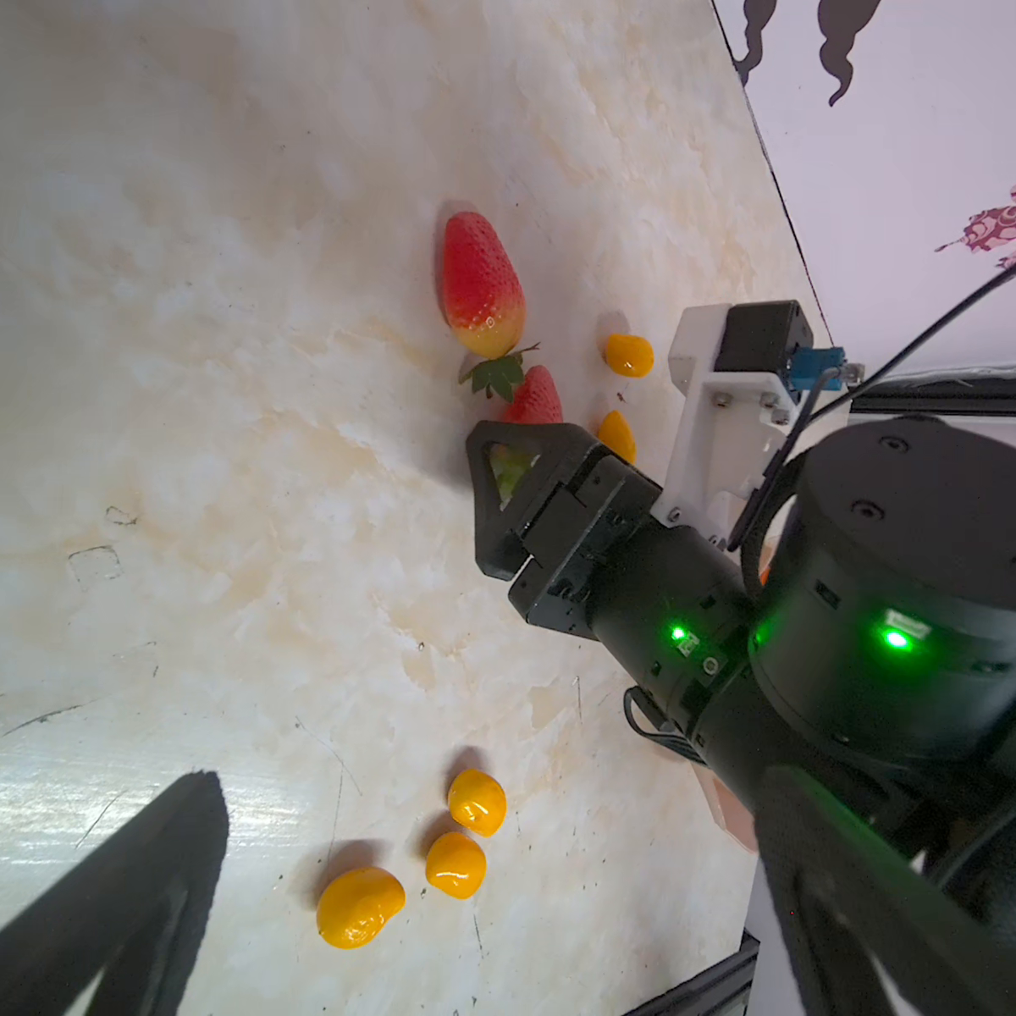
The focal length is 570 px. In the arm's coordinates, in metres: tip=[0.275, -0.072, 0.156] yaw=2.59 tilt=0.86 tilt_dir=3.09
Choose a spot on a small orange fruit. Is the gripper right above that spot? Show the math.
Small orange fruit: at (361, 901)
Going straight down, the gripper lands at: (185, 618)
Error right in the picture ≈ 0.058 m
Error up in the picture ≈ -0.123 m
Picture right, in the arm's axes = (cos(yaw), sin(yaw)) = (cos(2.59), sin(2.59)) = (-0.852, 0.524)
Picture up, in the arm's axes = (-sin(yaw), cos(yaw)) = (-0.524, -0.852)
Move = error right × picture right + error up × picture up = 0.058 × (-0.852, 0.524) + (-0.123) × (-0.524, -0.852) = (0.015, 0.135) m
Target = tip + move = (0.275, -0.072) + (0.015, 0.135) = (0.290, 0.063) m
Length of the move = √(0.015² + 0.135²) = 0.136 m
Lined up (within 0.02 m)? 0.136 ≥ 0.02, so no
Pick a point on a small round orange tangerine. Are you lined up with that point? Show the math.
Small round orange tangerine: at (457, 865)
Going straight down, the gripper lands at: (185, 618)
Error right in the picture ≈ 0.114 m
Error up in the picture ≈ -0.140 m
Picture right, in the arm's axes = (cos(yaw), sin(yaw)) = (cos(2.59), sin(2.59)) = (-0.852, 0.524)
Picture up, in the arm's axes = (-sin(yaw), cos(yaw)) = (-0.524, -0.852)
Move = error right × picture right + error up × picture up = 0.114 × (-0.852, 0.524) + (-0.140) × (-0.524, -0.852) = (-0.024, 0.179) m
Target = tip + move = (0.275, -0.072) + (-0.024, 0.179) = (0.251, 0.107) m
Length of the move = √((-0.024)² + 0.179²) = 0.181 m
Lined up (within 0.02 m)? 0.181 ≥ 0.02, so no
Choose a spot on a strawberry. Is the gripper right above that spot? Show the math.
Strawberry: at (486, 308)
Going straight down, the gripper lands at: (185, 618)
Error right in the picture ≈ 0.115 m
Error up in the picture ≈ 0.108 m
Picture right, in the arm's axes = (cos(yaw), sin(yaw)) = (cos(2.59), sin(2.59)) = (-0.852, 0.524)
Picture up, in the arm's axes = (-sin(yaw), cos(yaw)) = (-0.524, -0.852)
Move = error right × picture right + error up × picture up = 0.115 × (-0.852, 0.524) + 0.108 × (-0.524, -0.852) = (-0.155, -0.032) m
Target = tip + move = (0.275, -0.072) + (-0.155, -0.032) = (0.120, -0.104) m
Length of the move = √((-0.155)² + (-0.032)²) = 0.158 m
Lined up (within 0.02 m)? 0.158 ≥ 0.02, so no
